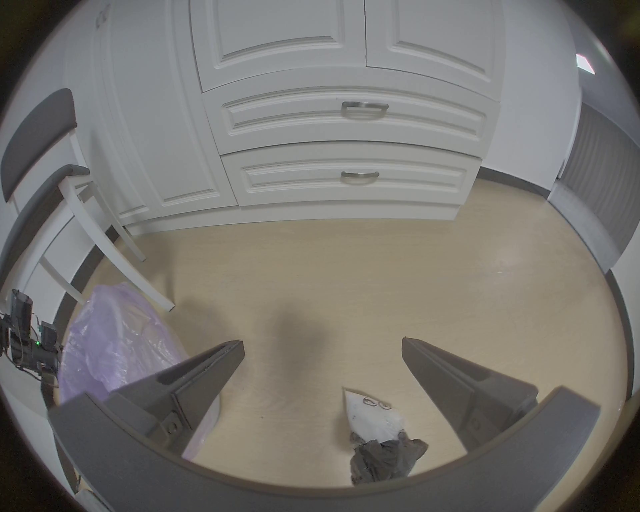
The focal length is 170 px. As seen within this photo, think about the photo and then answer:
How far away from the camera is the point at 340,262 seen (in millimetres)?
467

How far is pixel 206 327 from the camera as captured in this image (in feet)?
1.18

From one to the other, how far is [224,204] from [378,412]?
70.3cm

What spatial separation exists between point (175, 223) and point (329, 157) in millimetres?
696

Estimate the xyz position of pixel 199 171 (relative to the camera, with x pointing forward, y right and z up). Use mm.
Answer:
(446, -381, 268)

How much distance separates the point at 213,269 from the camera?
47.8 centimetres

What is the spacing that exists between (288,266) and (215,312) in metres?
0.23

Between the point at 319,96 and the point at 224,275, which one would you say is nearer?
the point at 319,96

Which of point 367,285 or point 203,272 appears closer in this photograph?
point 367,285

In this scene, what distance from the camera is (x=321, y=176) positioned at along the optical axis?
471 mm

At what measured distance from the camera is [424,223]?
56.2 cm

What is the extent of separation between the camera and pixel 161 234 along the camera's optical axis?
0.64 m

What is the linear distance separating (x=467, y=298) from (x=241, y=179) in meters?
0.72

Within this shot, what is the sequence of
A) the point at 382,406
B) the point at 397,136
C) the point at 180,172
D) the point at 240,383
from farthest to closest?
the point at 180,172 → the point at 397,136 → the point at 240,383 → the point at 382,406

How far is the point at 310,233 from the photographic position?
554mm

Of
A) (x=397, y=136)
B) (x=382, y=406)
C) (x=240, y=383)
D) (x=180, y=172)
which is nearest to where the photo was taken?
(x=382, y=406)

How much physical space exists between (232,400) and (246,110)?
2.111 ft

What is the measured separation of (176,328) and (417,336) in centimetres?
58.0

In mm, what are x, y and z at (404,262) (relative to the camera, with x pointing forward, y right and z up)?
(452, 237, -16)

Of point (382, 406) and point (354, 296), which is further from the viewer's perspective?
point (354, 296)

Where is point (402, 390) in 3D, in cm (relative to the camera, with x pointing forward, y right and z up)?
(25.1, 15.3, -24.7)

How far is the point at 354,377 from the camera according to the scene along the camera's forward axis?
0.912ft

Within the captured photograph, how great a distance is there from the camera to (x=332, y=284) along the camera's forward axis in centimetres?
42.2
